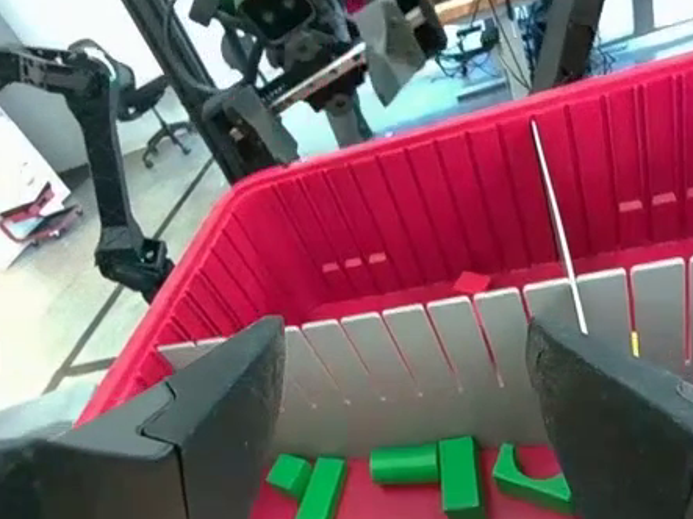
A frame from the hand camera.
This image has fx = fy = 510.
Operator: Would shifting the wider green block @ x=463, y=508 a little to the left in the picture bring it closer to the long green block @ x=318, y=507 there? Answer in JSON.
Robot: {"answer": "yes"}
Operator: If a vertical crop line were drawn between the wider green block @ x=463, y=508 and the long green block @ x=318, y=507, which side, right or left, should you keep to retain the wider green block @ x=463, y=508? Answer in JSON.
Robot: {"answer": "right"}
